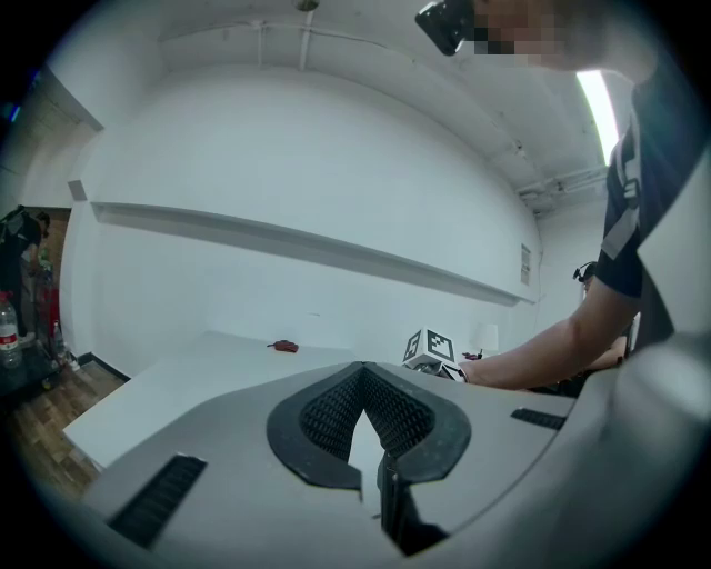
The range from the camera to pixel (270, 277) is 0.82 m.
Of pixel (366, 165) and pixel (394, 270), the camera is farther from pixel (394, 270).
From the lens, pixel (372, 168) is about 0.77 m away.
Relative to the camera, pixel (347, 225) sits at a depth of 0.76 m.
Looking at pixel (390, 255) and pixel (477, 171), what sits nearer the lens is pixel (390, 255).
